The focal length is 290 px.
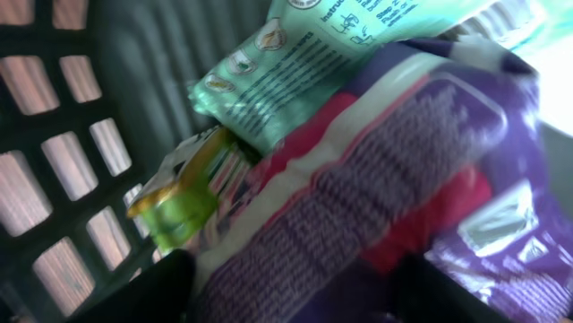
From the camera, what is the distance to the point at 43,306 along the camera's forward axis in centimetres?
10.0

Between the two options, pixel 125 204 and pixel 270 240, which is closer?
pixel 270 240

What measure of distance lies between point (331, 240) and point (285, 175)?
0.94 inches

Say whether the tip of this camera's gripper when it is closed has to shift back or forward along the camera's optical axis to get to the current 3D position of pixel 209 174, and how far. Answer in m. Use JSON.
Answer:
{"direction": "forward", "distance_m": 0.033}

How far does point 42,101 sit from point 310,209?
0.369 feet

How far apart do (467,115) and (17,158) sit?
0.475 ft

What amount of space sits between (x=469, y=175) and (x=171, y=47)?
0.439 ft

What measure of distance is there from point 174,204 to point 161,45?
7.7 cm

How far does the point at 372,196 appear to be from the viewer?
78 millimetres

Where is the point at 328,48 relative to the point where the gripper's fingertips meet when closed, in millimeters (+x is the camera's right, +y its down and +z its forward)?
(15, -74, 8)

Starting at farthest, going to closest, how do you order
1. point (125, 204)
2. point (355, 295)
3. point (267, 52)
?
point (125, 204) > point (267, 52) > point (355, 295)

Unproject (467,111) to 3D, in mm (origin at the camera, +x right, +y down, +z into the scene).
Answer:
(48, -13, 77)

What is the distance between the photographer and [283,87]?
0.118 m

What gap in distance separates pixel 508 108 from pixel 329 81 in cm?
5.9

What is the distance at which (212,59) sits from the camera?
0.139 m

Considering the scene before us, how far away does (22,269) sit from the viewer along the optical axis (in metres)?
0.096

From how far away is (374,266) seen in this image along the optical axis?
7.5 centimetres

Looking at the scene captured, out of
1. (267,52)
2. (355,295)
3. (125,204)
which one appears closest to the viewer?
(355,295)

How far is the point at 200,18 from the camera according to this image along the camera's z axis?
5.23 inches

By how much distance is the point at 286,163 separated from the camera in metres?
0.090

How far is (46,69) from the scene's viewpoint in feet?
0.372

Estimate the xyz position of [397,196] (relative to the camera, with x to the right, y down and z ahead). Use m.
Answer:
(0.029, 0.009, 0.076)

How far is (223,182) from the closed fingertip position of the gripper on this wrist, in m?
0.052

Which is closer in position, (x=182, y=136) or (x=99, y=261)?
(x=99, y=261)

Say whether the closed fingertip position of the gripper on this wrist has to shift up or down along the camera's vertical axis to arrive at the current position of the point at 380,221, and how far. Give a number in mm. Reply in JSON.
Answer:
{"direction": "up", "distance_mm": 18}

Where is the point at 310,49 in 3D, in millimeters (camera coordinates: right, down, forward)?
(8, -41, 105)

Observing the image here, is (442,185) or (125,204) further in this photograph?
(125,204)
